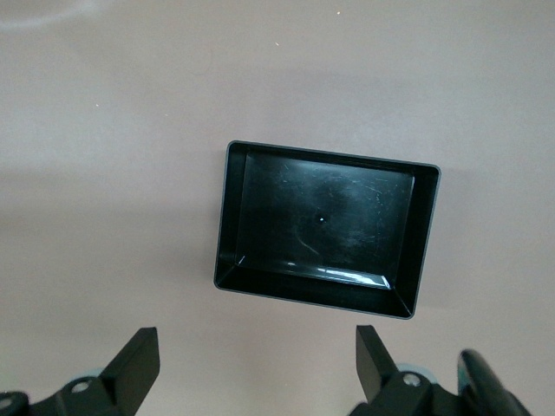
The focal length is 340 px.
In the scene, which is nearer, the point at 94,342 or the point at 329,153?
the point at 329,153

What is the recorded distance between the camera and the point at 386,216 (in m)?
0.605

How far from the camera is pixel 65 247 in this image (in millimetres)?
690

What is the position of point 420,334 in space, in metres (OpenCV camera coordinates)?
(0.264, 0.234, 0.626)

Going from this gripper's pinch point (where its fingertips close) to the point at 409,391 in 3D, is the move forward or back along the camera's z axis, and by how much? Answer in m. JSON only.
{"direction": "back", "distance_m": 0.066}

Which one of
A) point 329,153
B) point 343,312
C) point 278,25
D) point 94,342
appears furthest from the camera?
point 94,342

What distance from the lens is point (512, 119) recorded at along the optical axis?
0.557 meters

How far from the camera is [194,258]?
661mm

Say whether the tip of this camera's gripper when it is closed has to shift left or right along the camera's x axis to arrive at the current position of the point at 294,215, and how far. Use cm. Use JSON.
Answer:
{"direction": "right", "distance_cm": 3.8}

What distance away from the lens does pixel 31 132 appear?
66.5cm

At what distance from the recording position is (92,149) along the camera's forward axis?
655 mm

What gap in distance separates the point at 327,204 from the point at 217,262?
222 millimetres

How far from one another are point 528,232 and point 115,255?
2.540ft

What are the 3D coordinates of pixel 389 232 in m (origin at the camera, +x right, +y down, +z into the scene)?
(0.200, 0.042, 0.608)

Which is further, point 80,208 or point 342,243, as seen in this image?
point 80,208

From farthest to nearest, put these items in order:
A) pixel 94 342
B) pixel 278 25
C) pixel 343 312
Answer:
pixel 94 342 → pixel 343 312 → pixel 278 25

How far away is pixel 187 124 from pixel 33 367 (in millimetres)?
641

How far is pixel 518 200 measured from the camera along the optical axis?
1.879ft

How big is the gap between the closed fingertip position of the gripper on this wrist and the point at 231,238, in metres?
0.446

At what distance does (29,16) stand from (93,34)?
0.131 m

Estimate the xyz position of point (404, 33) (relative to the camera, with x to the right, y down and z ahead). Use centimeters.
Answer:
(21.0, -29.6, 55.9)

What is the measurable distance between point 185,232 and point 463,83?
0.565 m

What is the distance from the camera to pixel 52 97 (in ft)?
2.135

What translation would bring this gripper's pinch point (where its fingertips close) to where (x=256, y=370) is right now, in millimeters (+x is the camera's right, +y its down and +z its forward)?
(-37, 266, 511)

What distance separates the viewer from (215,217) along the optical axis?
64.5 cm

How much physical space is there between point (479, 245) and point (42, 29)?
0.907 meters

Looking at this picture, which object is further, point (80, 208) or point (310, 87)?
point (80, 208)
